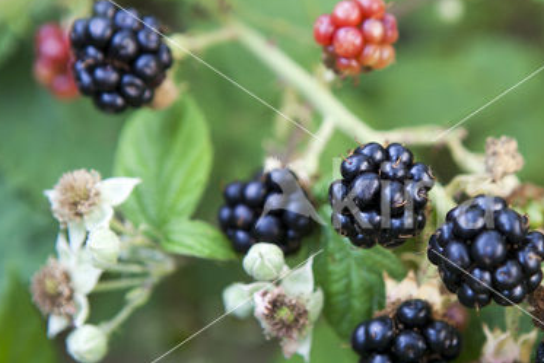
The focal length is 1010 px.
Measured across, the ripe black blackberry located at [487, 252] comes to 2 cm.
In this image, the depth of the ripe black blackberry located at [487, 252] is roughly 15 cm.
The green stem located at [343, 112] lies at roughly 19 cm from the camera.
